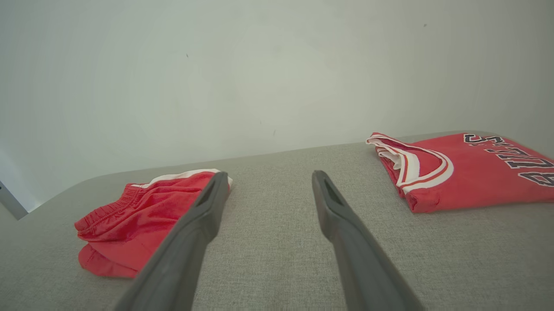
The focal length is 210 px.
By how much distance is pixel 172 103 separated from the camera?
62.8 cm

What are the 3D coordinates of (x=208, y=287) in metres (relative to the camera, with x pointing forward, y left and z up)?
(0.209, 0.069, -0.116)

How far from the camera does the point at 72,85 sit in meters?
0.637

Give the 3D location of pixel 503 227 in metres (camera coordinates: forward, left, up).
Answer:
(0.203, -0.228, -0.057)

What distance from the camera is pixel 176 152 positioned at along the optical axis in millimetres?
698

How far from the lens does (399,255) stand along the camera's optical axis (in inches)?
7.87

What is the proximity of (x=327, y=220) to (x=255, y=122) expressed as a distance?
0.572 metres

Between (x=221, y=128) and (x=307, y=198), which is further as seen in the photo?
(x=221, y=128)

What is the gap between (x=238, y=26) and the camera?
20.37 inches

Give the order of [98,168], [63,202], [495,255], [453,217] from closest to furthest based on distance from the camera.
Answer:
[495,255]
[453,217]
[63,202]
[98,168]

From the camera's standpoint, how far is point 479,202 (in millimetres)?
222

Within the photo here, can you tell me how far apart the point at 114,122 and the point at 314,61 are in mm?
654

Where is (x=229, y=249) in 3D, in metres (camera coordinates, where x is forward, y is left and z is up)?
(0.244, 0.056, -0.090)

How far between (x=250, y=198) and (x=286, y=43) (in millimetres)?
416

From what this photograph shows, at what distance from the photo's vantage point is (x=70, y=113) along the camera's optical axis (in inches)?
26.80

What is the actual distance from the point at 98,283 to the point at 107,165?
2.231 feet

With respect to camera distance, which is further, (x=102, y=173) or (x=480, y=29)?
(x=102, y=173)

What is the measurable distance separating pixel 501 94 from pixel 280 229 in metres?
0.657

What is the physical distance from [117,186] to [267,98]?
420 mm

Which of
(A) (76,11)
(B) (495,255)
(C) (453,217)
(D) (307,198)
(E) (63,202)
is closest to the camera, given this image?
(B) (495,255)

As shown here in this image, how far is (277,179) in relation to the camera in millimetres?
357

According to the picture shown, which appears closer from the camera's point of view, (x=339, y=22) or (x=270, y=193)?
(x=270, y=193)

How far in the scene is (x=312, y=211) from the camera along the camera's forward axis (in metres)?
0.272
